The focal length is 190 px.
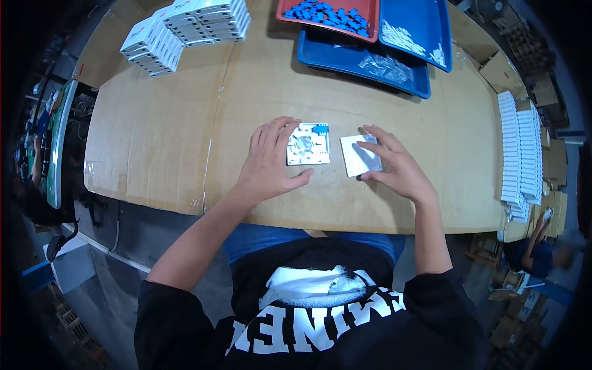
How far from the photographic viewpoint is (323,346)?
0.679 ft

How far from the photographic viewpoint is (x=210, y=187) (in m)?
0.387

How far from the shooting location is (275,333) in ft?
0.731

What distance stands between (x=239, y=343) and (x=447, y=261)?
0.434 metres

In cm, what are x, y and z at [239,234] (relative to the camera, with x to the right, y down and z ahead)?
(-14.9, 10.8, 43.7)

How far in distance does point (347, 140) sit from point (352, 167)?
60 mm

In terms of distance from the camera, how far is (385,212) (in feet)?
1.377

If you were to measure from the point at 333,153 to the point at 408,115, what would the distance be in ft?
0.789

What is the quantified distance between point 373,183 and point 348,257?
184mm

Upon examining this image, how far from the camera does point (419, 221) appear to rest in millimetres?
333

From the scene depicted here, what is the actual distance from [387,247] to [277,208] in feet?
1.046

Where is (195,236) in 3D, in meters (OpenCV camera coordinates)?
(-0.170, 0.075, 0.266)

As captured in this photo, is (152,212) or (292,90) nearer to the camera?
(292,90)

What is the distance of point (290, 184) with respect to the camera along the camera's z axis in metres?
0.357

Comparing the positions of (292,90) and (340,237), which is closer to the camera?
(292,90)

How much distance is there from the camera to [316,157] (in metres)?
0.396

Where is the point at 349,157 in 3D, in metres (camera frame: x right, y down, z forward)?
(0.104, -0.072, 0.400)

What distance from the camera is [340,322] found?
0.842ft

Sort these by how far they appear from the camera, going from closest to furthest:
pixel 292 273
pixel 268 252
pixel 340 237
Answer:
pixel 292 273 < pixel 268 252 < pixel 340 237

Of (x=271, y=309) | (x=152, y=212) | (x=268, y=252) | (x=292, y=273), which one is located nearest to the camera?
(x=271, y=309)

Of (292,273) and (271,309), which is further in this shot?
(292,273)

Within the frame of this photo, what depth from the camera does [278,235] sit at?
45.2cm

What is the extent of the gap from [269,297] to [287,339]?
0.120 metres
